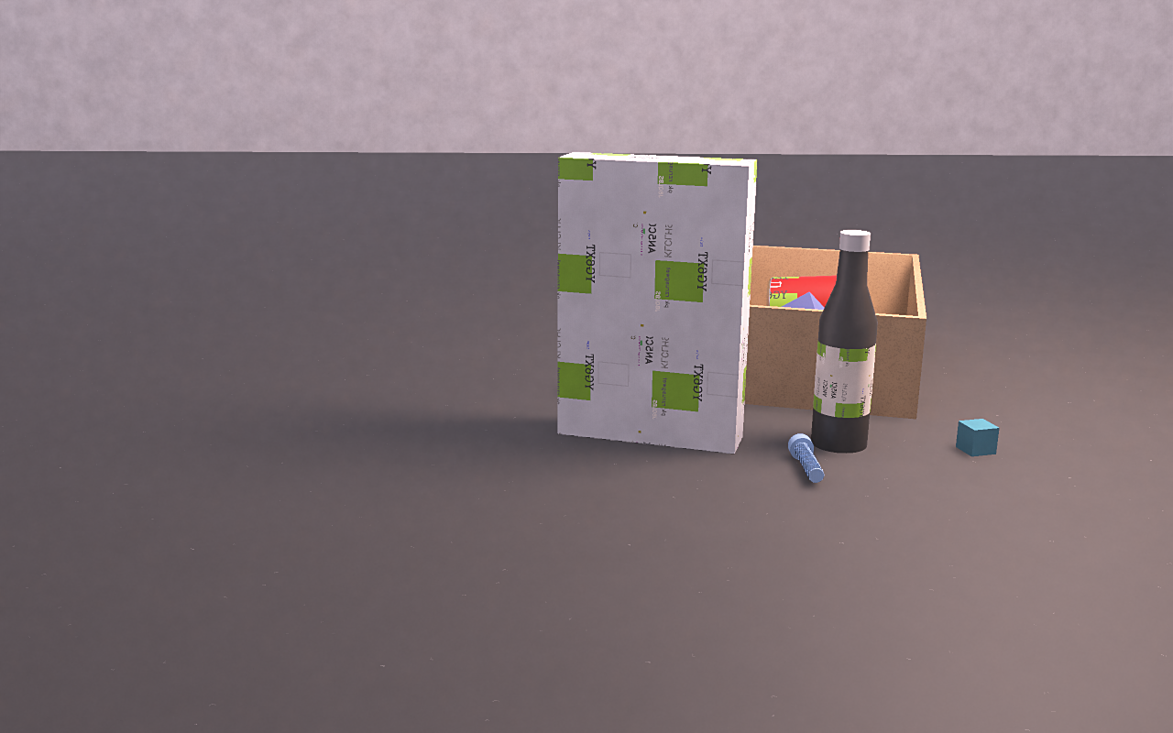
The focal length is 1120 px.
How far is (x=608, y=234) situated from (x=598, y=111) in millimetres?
2796

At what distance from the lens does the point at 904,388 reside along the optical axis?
50.85 inches

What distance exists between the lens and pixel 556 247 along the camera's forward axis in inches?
89.10

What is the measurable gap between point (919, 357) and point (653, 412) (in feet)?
1.055

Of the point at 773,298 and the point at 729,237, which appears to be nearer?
the point at 729,237

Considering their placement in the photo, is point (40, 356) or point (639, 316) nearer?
point (639, 316)

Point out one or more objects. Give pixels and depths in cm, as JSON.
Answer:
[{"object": "cube", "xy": [977, 437], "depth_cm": 118.1}, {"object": "bolt", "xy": [805, 456], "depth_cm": 113.1}]

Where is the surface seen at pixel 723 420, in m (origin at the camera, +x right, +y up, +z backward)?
(0.144, -0.056, -1.180)

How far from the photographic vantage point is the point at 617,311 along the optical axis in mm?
1180

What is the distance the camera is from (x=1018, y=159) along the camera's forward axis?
3.816 metres

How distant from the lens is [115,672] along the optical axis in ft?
2.567

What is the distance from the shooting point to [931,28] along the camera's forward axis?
3817 mm

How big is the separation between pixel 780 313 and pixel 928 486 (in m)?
0.287

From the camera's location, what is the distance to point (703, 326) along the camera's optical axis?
3.797 feet

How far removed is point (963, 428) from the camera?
3.927ft

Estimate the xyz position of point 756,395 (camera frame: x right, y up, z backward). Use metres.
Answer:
(0.202, -0.034, -1.338)

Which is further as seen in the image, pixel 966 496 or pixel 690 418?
pixel 690 418

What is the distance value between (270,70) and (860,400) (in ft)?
10.178
